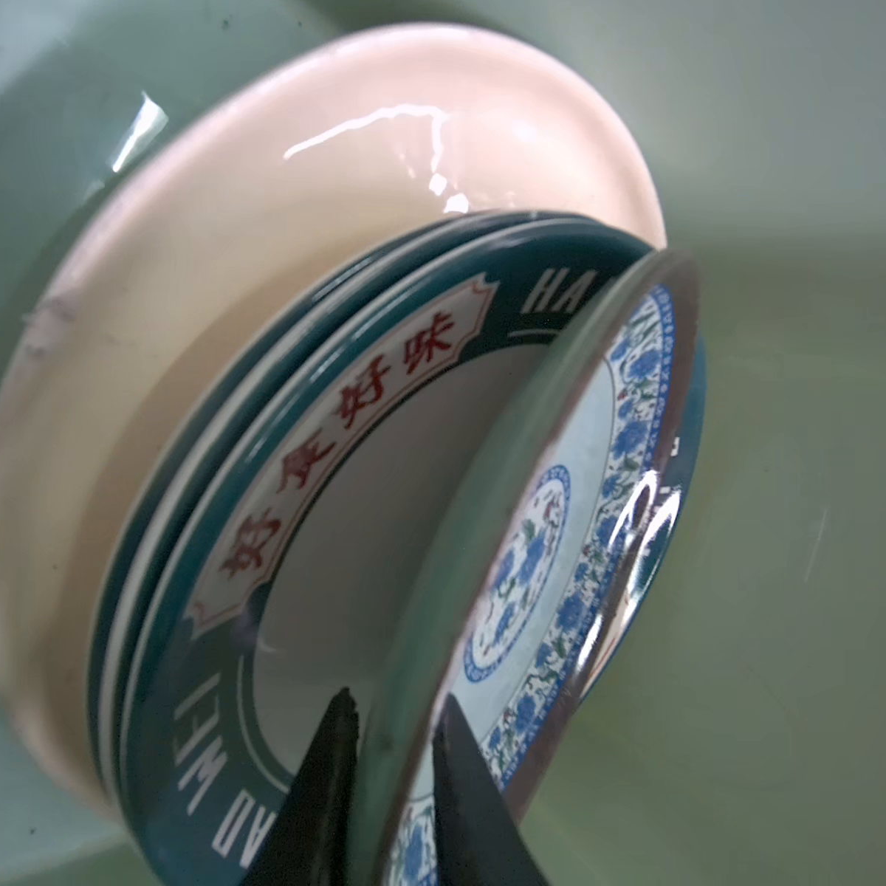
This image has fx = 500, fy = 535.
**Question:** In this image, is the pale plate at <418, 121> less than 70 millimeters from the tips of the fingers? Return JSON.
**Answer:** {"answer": false}

